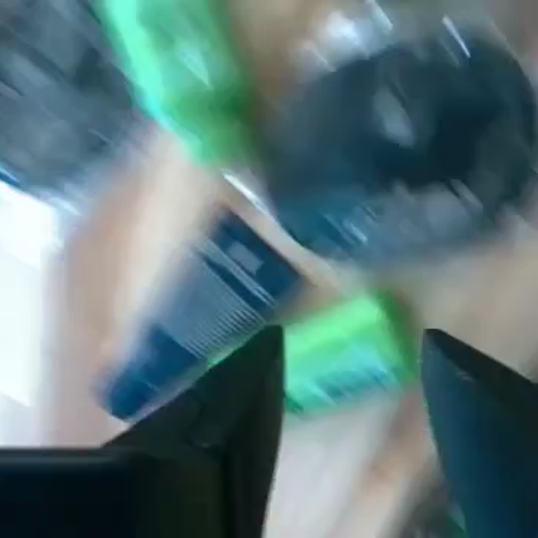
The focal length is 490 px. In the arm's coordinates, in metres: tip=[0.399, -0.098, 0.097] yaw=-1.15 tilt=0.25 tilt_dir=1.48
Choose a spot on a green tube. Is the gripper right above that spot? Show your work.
Green tube: pixel (341, 351)
Going straight down, the gripper lands at: (379, 275)
Gap right in the picture ≈ -0.012 m
Gap up in the picture ≈ -0.026 m
Picture right, in the arm's axes = (cos(yaw), sin(yaw)) = (cos(-1.15), sin(-1.15)) = (0.408, -0.913)
Picture up, in the arm's axes = (-sin(yaw), cos(yaw)) = (0.913, 0.408)
Move = gap right * picture right + gap up * picture up = -0.012 * (0.408, -0.913) + (-0.026) * (0.913, 0.408) = (-0.029, 0.000) m
Goal = tip + move = (0.399, -0.098) + (-0.029, 0.000) = (0.370, -0.098) m
Length of the move = sqrt((-0.029)^2 + 0.000^2) = 0.029 m
Lined up (within 0.02 m)? 0.029 >= 0.02, so no
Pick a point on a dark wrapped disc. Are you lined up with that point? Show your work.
Dark wrapped disc: pixel (408, 142)
Going straight down, the gripper lands at: (379, 275)
Gap right in the picture ≈ 0.009 m
Gap up in the picture ≈ 0.050 m
Picture right, in the arm's axes = (cos(yaw), sin(yaw)) = (cos(-1.15), sin(-1.15)) = (0.408, -0.913)
Picture up, in the arm's axes = (-sin(yaw), cos(yaw)) = (0.913, 0.408)
Move = gap right * picture right + gap up * picture up = 0.009 * (0.408, -0.913) + 0.050 * (0.913, 0.408) = (0.049, 0.012) m
Goal = tip + move = (0.399, -0.098) + (0.049, 0.012) = (0.448, -0.086) m
Length of the move = sqrt(0.049^2 + 0.012^2) = 0.050 m
Lined up (within 0.02 m)? 0.050 >= 0.02, so no
